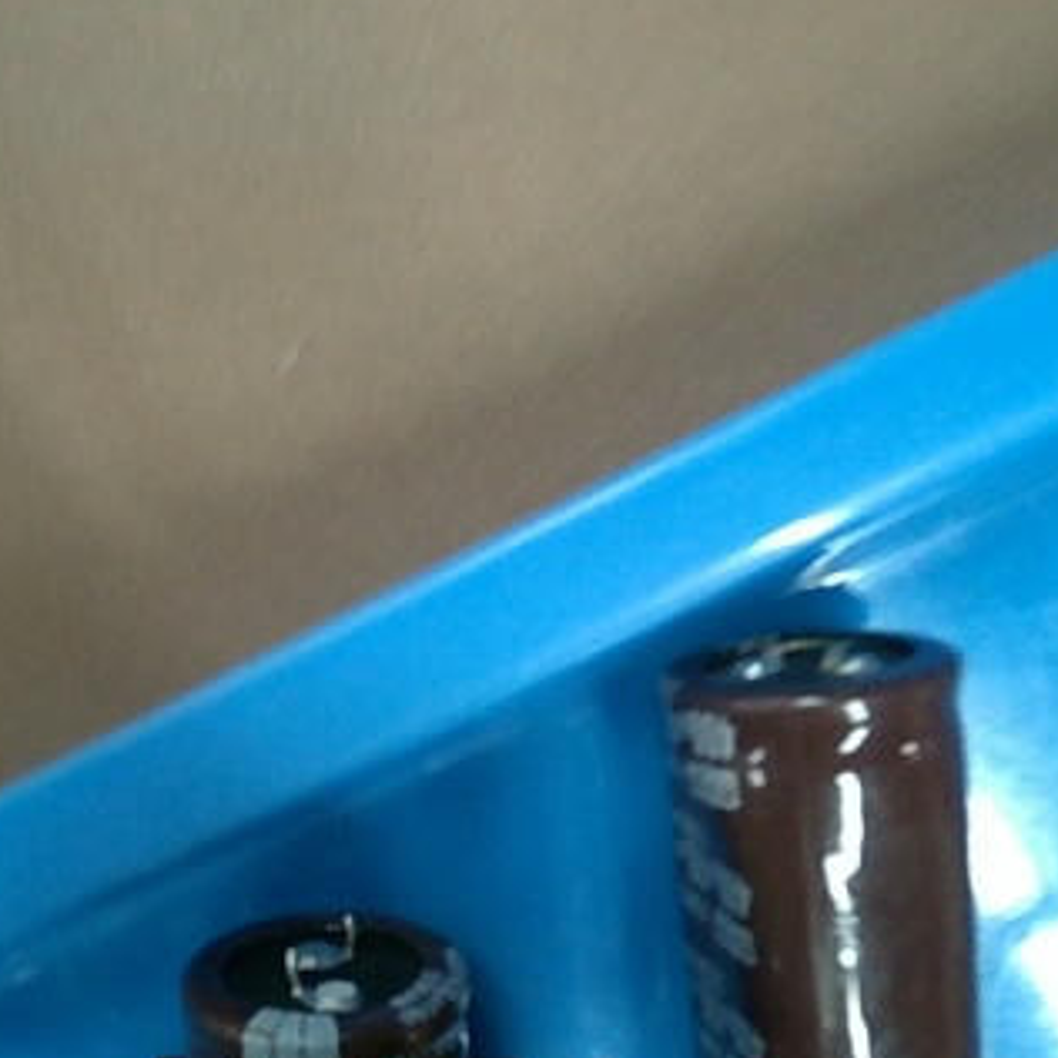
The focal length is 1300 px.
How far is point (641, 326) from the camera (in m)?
0.140
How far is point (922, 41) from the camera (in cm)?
13.3
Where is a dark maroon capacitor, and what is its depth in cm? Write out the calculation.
Location: (818, 744)
Edge pixels: (691, 955), (972, 937)
Apparent size = √((972 - 691)² + (955 - 937)²) = 282 px
True size ≈ 2.8 cm
Depth = focal length × true size / apparent size = 1300 × 2.8 / 282 = 12.9 cm
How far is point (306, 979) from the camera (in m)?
0.132
